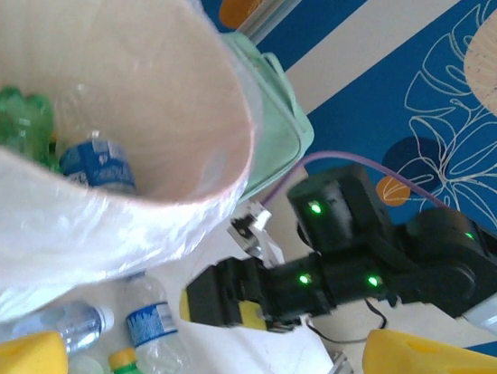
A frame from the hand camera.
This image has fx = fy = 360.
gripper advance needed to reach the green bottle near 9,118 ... 9 inches
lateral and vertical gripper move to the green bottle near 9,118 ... left by 7 inches, up by 1 inch
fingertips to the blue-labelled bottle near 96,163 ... 10 inches
